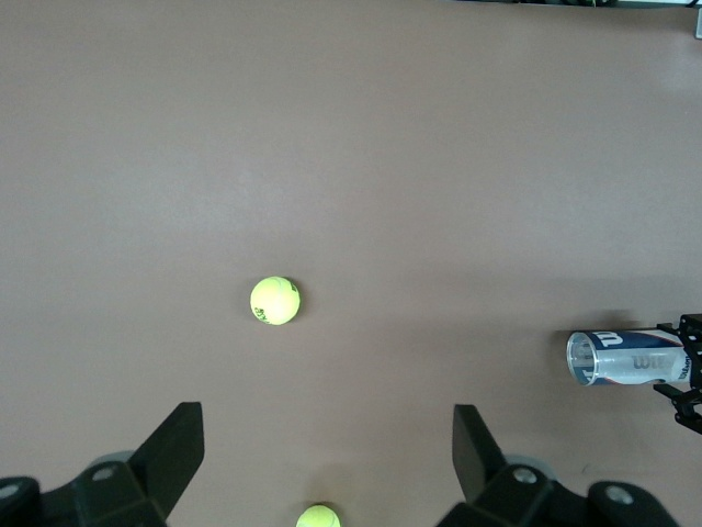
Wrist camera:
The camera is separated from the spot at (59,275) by 633mm.
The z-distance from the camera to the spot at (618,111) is 612mm.
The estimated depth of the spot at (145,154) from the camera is 617mm.
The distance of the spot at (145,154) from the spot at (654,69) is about 747mm.
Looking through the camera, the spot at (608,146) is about 617mm away.
